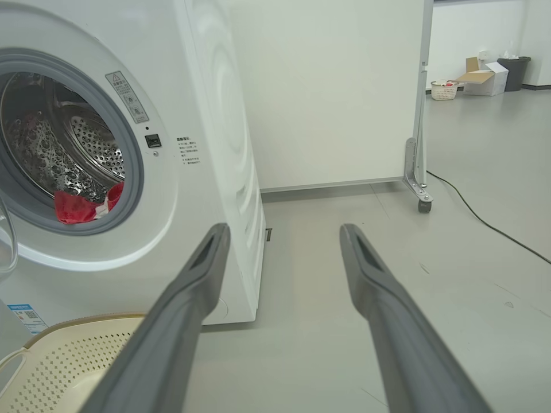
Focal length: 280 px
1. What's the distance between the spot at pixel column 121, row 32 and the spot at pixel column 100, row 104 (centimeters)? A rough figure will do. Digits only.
11
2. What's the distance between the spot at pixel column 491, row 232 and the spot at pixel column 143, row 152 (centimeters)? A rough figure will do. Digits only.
93
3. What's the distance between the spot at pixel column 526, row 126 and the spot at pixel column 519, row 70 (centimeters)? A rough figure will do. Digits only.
114
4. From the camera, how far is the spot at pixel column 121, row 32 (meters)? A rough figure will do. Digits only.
0.33
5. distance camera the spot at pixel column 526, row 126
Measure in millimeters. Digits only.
1560
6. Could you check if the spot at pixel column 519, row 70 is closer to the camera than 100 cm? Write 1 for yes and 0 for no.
0
